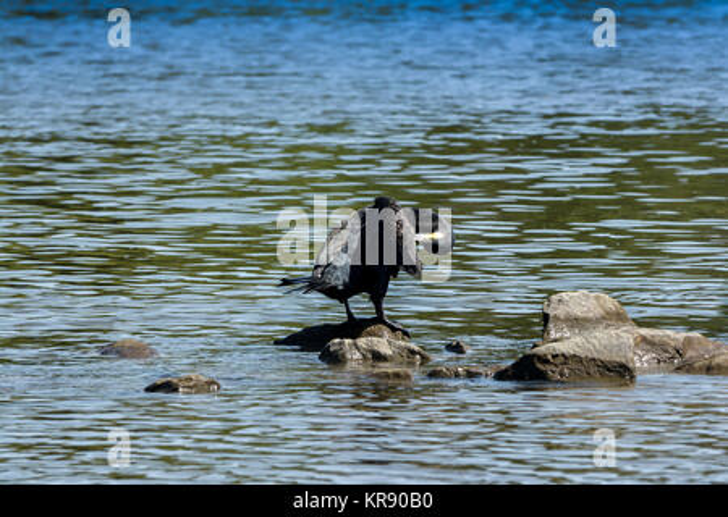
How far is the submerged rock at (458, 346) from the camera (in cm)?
1603.1
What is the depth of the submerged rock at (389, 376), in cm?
1489.1
